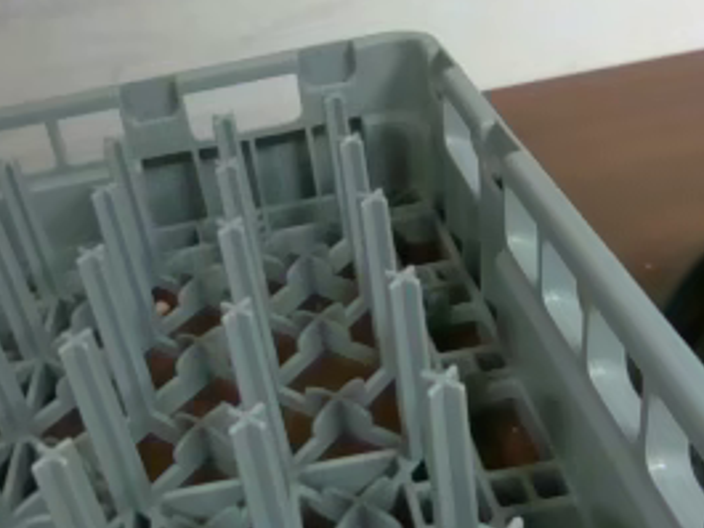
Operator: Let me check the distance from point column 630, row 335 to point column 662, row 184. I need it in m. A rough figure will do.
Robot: 0.29 metres.
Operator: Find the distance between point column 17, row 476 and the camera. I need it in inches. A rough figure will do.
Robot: 13 inches.
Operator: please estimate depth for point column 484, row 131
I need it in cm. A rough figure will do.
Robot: 35 centimetres.
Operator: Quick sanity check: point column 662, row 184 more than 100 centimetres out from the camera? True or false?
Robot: False.
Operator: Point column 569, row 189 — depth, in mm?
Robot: 501 millimetres.
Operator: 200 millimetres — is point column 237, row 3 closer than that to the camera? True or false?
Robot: False.
